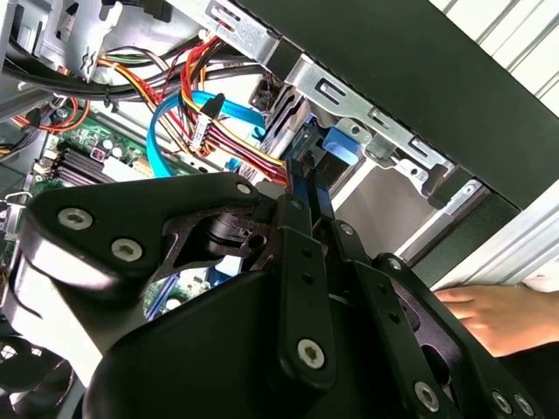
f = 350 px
Input: Need depth of the point at (x=128, y=296) from the camera. A rough figure will do.
Output: 7 centimeters.
Input: Ranking the point at (x=216, y=216) and the point at (x=107, y=158) by distance from the camera, which comes out farther?
Output: The point at (x=107, y=158).
Input: How far from the camera would you say the point at (x=106, y=18) is? A rough figure will do.
Output: 22 centimeters.
